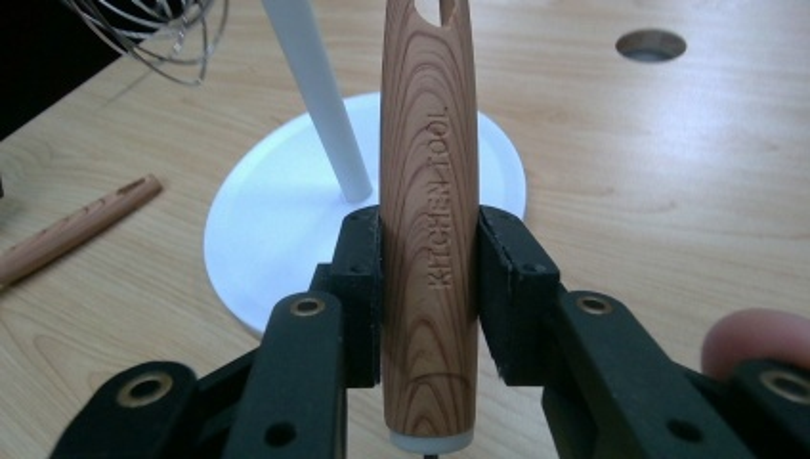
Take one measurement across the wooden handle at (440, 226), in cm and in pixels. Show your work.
True size ≈ 2.1 cm
Edge pixels: (383, 226), (474, 226)
Size in pixels = 474 − 383 = 91 px
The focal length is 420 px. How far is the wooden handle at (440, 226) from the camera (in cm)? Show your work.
Distance from the camera = focal length × true size ÷ size in pixels = 420 × 2.1 ÷ 91 = 9.7 cm
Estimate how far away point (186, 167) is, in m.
0.33
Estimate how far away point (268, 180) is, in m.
0.29
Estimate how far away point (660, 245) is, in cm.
22.0
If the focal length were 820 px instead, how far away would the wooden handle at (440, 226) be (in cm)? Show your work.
Distance from the camera = focal length × true size ÷ size in pixels = 820 × 2.1 ÷ 91 = 18.9 cm
